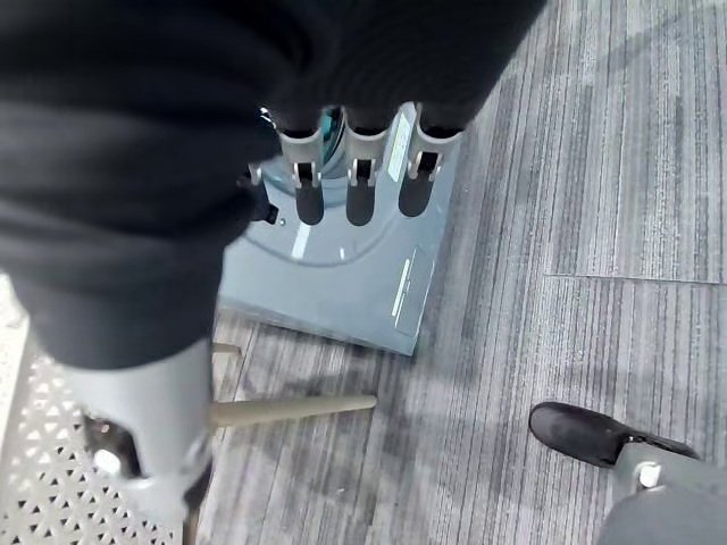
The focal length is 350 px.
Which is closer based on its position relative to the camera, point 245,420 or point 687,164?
point 245,420

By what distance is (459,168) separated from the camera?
2.296ft

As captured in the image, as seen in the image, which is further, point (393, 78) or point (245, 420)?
point (245, 420)

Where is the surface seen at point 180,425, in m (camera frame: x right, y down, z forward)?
(-0.041, 0.031, 0.085)

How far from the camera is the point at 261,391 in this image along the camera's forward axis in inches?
33.41

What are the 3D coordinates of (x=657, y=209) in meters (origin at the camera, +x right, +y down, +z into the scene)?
(0.439, -0.123, 0.533)

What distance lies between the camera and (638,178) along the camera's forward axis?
55.2 centimetres

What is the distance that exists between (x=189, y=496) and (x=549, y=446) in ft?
1.777

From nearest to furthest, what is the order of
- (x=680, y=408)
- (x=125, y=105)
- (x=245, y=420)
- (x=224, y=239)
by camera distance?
(x=125, y=105), (x=224, y=239), (x=245, y=420), (x=680, y=408)

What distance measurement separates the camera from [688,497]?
0.870ft

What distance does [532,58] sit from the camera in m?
0.679

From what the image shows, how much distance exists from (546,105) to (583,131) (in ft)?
0.280

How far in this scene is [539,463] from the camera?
0.541 metres

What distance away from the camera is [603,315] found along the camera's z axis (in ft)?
1.760

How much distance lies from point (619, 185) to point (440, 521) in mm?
601

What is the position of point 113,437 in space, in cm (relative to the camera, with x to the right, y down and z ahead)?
(-5.3, 3.2, 8.0)

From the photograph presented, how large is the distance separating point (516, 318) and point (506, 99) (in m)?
0.418

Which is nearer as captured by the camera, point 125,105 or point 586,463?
point 125,105

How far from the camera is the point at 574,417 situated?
48.5 centimetres

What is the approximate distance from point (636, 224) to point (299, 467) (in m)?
0.737

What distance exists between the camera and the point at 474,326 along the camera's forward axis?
0.622m

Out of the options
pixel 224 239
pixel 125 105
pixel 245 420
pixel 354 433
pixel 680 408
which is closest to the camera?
pixel 125 105

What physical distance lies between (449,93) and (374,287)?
39.7 cm
